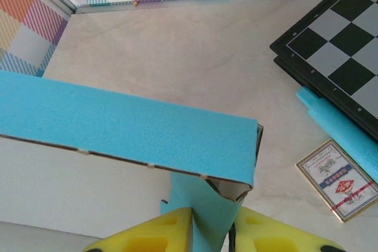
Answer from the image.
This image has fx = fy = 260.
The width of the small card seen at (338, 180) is 5.7 cm.
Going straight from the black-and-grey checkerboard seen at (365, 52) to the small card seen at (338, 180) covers 17.1 cm.
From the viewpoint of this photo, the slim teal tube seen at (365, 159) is 30.2 cm away.
